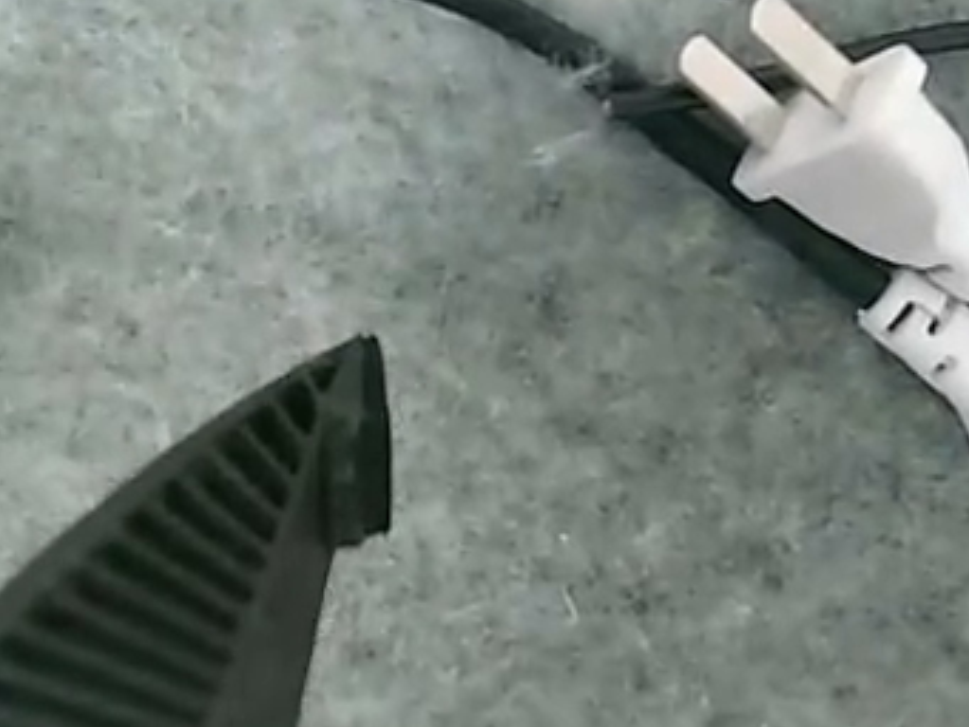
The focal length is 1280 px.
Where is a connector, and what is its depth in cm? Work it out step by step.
Pixel: (859, 151)
Edges: (843, 238), (925, 73)
Apparent size = √((925 − 843)² + (238 − 73)²) = 184 px
Real size ≈ 2.2 cm
Distance from the camera = focal length × real size / apparent size = 1280 × 2.2 / 184 = 15.3 cm
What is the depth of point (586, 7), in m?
0.16
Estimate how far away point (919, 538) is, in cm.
16.0
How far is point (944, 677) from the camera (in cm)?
16.0
